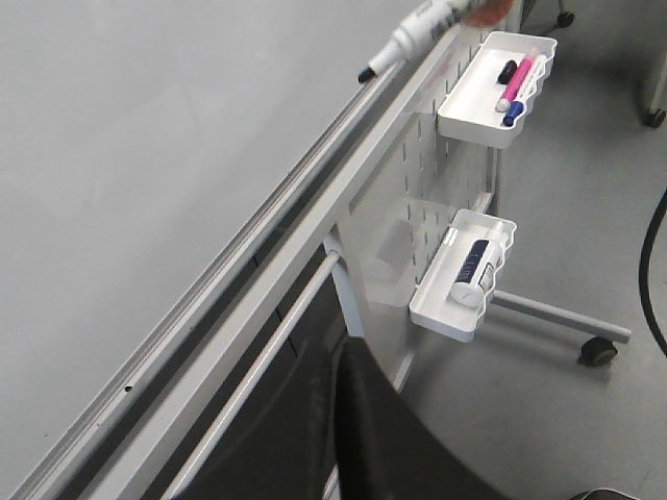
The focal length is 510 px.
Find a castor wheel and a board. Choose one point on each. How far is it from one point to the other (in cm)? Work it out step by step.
Castor wheel: at (596, 352), depth ≈ 103.1 cm
Board: at (126, 156), depth ≈ 21.1 cm
Difference across the image ≈ 66.5 cm
Depth difference = 103.1 - 21.1 = 82.0 cm
Distance = √(difference across the image² + depth difference²) = √(66.5² + 82.0²) = 105.6 cm
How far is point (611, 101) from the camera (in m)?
1.619
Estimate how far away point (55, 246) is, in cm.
19.3
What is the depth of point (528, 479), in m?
0.925
